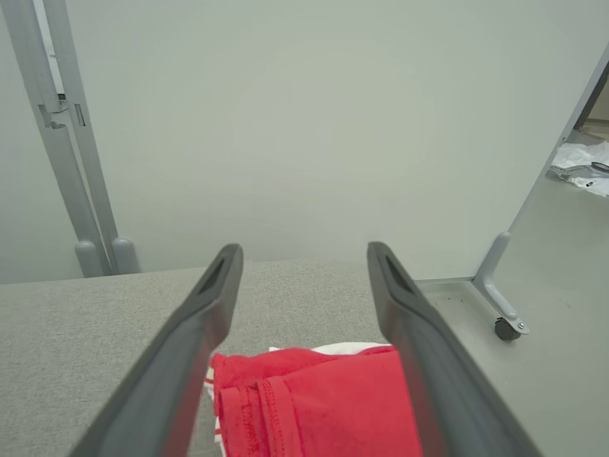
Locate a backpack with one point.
Not in frame.
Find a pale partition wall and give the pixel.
x=299, y=127
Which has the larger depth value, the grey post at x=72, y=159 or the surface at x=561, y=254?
The surface at x=561, y=254.
